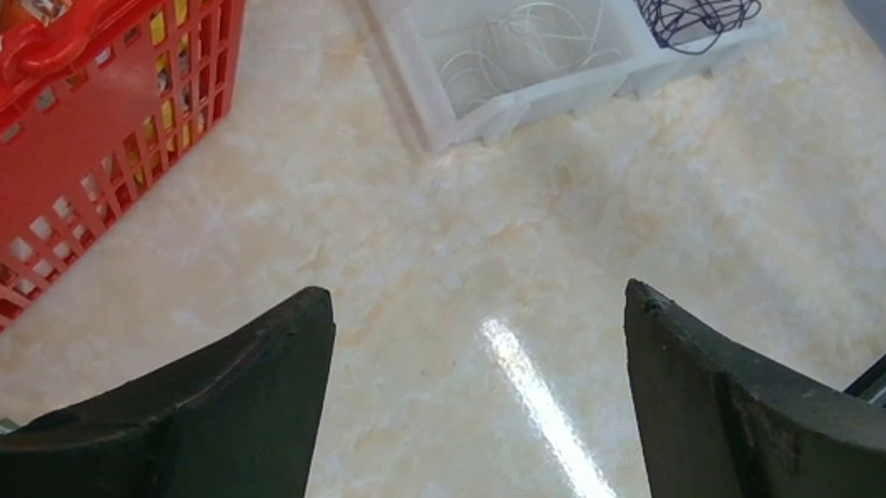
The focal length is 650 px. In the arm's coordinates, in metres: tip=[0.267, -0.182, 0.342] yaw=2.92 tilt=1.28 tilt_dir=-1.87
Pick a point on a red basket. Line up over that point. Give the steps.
Red basket: pixel (54, 142)
Where the gripper would land: (355, 426)
Gap right in the image ≈ -0.159 m
Gap up in the image ≈ 0.106 m
Image right, in the arm's axes = (cos(yaw), sin(yaw)) = (cos(2.92), sin(2.92)) = (-0.976, 0.220)
Image up, in the arm's axes = (-sin(yaw), cos(yaw)) = (-0.220, -0.976)
Move = gap right × image right + gap up × image up = -0.159 × (-0.976, 0.220) + 0.106 × (-0.220, -0.976) = (0.132, -0.138) m
New position = tip + move = (0.267, -0.182) + (0.132, -0.138) = (0.399, -0.320) m
Length of the move = √(0.132² + (-0.138)²) = 0.191 m
Lined up to begin with (within 0.02 m)? 0.191 ≥ 0.02, so no
